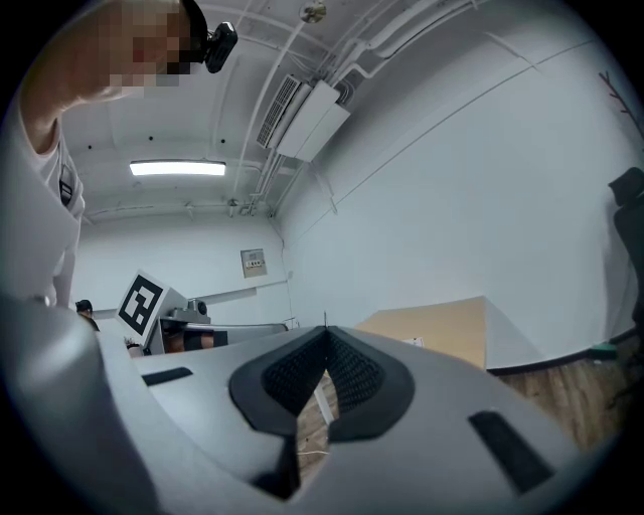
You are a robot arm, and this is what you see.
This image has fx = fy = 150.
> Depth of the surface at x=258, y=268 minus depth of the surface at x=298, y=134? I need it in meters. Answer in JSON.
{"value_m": 1.29}
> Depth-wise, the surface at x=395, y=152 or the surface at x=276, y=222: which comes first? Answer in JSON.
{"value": "surface at x=395, y=152"}
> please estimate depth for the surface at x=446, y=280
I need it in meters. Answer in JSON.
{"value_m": 0.97}
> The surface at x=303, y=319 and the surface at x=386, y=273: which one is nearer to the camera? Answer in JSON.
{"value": "surface at x=386, y=273"}
